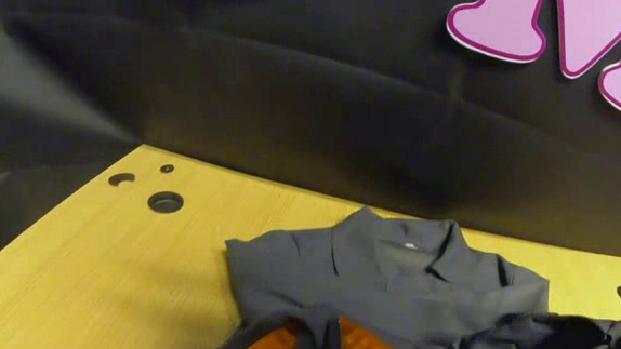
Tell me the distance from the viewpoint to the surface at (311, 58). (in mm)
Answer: 387
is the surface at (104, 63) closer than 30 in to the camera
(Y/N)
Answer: Y.
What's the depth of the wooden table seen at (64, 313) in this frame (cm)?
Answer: 27.6
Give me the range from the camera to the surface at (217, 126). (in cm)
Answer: 50.1
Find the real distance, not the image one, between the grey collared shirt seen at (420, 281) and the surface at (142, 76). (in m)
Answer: 0.517
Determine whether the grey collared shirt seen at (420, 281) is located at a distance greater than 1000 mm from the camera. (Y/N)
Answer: N.
